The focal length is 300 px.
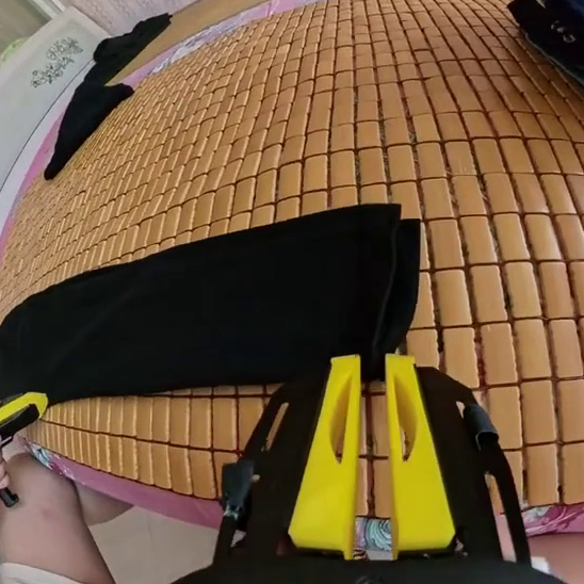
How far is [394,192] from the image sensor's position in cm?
21.4

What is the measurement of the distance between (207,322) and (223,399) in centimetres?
6.1

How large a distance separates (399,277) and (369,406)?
0.08 meters

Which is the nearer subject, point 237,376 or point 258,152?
point 237,376

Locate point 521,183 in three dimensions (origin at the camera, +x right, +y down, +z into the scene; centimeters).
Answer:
(16.2, -9.1, 17.4)

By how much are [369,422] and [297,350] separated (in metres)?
0.07

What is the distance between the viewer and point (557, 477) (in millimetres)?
100

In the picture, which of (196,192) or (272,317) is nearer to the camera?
(272,317)

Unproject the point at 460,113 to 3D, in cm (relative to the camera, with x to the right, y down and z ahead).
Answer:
(13.8, -17.1, 22.1)

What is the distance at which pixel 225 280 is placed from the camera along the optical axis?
242mm

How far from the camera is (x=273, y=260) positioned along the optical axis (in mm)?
229

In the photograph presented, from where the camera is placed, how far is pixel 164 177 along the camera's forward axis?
377mm

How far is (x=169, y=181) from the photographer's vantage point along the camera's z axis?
36.4cm

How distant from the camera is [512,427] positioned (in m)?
0.12

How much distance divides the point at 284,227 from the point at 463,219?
0.13m

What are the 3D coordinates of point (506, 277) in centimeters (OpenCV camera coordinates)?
(13.4, -1.5, 15.7)

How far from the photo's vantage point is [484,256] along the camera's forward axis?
0.17m

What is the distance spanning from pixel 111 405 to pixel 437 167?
371 mm

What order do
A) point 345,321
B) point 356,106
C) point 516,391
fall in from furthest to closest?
1. point 356,106
2. point 345,321
3. point 516,391

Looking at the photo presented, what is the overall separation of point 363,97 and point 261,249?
0.638 ft

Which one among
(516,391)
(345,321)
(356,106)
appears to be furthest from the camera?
(356,106)

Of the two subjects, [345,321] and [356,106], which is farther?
[356,106]

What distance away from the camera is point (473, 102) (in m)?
0.22
